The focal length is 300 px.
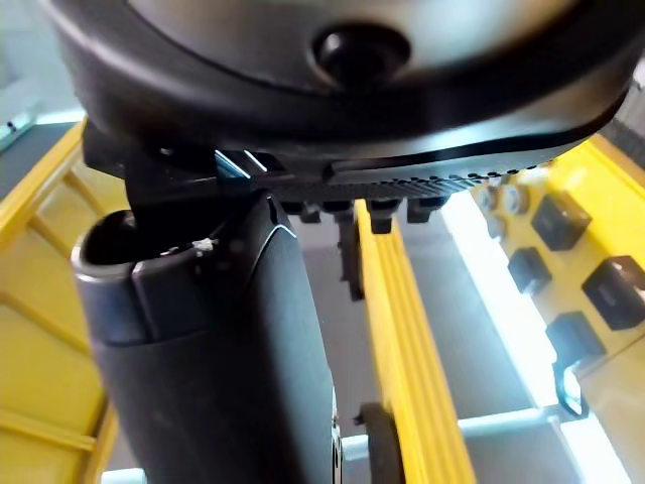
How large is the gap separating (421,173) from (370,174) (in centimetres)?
1.3

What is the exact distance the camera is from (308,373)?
83 mm

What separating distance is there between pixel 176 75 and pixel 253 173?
0.084 ft

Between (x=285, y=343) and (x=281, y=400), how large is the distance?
1.2 centimetres

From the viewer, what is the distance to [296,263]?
0.086 m

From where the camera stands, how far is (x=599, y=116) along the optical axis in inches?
2.35

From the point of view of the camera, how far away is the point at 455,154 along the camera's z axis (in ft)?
0.217

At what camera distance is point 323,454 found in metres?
0.094

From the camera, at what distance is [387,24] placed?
4.6cm

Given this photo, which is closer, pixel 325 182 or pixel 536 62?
pixel 536 62

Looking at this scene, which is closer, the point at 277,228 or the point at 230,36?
the point at 230,36

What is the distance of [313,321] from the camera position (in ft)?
0.299

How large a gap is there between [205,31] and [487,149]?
2.29 inches

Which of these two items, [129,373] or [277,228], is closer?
[129,373]

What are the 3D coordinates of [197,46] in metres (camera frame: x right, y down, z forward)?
(-0.021, -0.032, 0.049)

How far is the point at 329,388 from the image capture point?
10.5 centimetres

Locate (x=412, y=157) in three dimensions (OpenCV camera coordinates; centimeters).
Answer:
(1.9, -2.0, 6.8)

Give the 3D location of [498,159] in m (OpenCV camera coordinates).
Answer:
(0.038, -0.020, 0.069)

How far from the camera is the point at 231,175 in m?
0.065

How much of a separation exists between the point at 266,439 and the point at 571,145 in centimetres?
9.3

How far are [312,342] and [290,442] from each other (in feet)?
0.082
